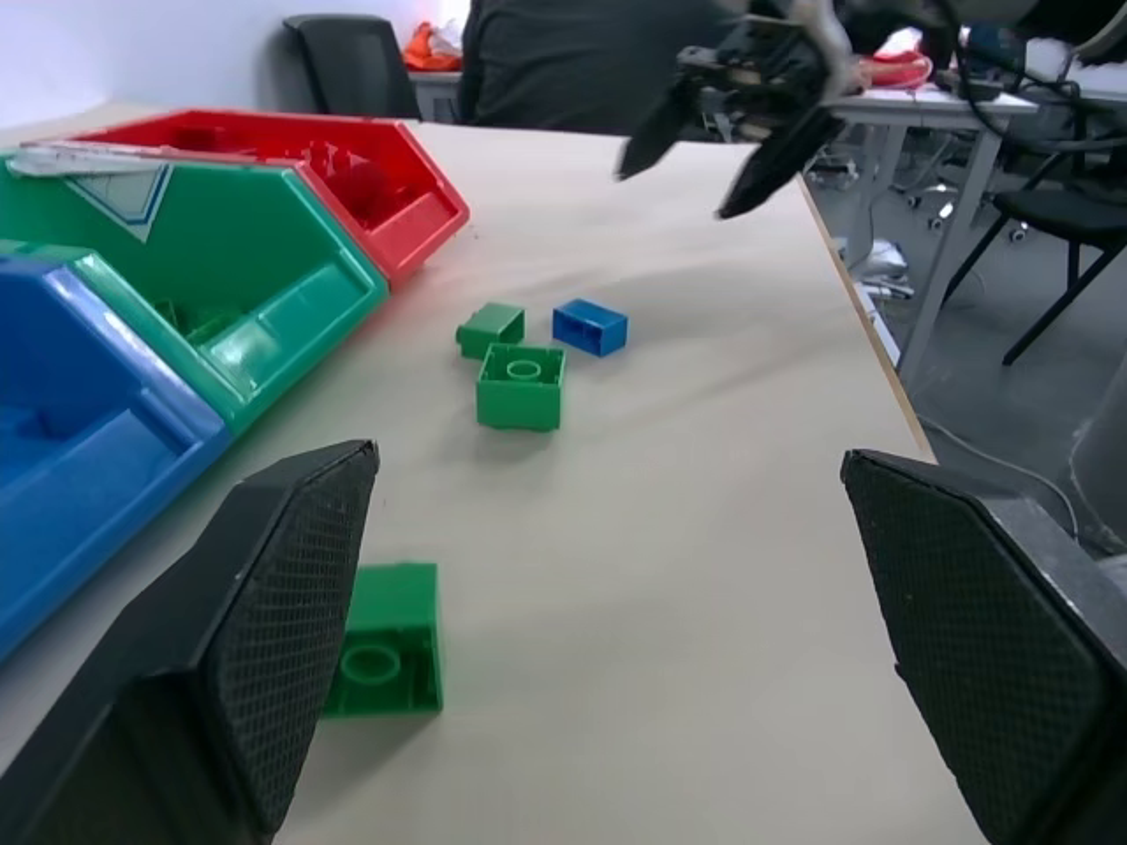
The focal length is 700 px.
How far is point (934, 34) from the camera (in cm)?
34.3
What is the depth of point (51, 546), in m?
0.16
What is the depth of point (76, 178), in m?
0.30
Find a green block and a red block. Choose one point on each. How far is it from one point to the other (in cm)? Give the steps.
Green block: pixel (390, 669), depth ≈ 16.1 cm
Red block: pixel (365, 166), depth ≈ 36.8 cm
Offset in the image plane ≈ 20.6 cm
Depth offset = 36.8 - 16.1 = 20.7 cm
Distance = √(offset in the image plane² + depth offset²) = √(20.6² + 20.7²) = 29.2 cm
